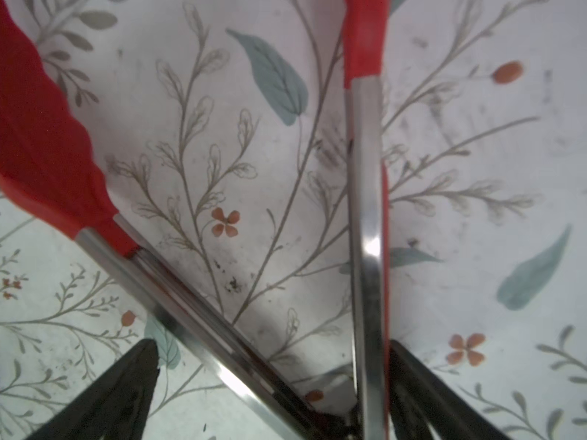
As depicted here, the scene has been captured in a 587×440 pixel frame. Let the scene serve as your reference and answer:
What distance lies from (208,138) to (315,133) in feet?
0.126

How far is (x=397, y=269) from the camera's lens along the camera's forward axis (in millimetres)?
96

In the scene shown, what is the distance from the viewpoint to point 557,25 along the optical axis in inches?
3.19

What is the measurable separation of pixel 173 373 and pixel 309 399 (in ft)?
0.204

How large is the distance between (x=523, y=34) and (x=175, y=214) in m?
0.128

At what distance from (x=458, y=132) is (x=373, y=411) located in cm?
9.2

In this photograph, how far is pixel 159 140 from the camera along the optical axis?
87 millimetres

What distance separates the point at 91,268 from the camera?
0.098 metres

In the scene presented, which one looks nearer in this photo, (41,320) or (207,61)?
(207,61)

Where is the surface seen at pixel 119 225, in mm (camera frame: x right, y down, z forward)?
(-67, 2, 87)

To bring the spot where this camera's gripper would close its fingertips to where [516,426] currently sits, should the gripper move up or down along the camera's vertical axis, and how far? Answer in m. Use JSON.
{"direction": "down", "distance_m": 0.029}

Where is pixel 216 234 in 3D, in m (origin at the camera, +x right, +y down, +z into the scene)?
(-0.031, 0.005, 0.094)

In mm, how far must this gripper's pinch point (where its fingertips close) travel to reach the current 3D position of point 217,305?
27

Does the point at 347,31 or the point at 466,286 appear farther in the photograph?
the point at 466,286

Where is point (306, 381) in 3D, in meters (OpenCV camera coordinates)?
(0.005, 0.065, 0.108)

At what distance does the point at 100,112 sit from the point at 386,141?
0.105 meters

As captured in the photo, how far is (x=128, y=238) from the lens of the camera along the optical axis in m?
0.088

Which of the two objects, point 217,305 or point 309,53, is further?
point 217,305

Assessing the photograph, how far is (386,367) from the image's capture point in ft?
0.283

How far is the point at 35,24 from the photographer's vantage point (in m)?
0.078

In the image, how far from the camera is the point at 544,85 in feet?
0.277

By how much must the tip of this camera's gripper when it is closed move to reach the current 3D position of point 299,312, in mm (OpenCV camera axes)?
(13, -13, 6)

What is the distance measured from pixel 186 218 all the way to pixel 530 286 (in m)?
0.128

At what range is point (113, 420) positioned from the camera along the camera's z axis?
0.068m

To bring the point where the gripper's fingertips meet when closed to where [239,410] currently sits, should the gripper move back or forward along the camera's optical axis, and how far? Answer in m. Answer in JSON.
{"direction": "forward", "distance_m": 0.018}
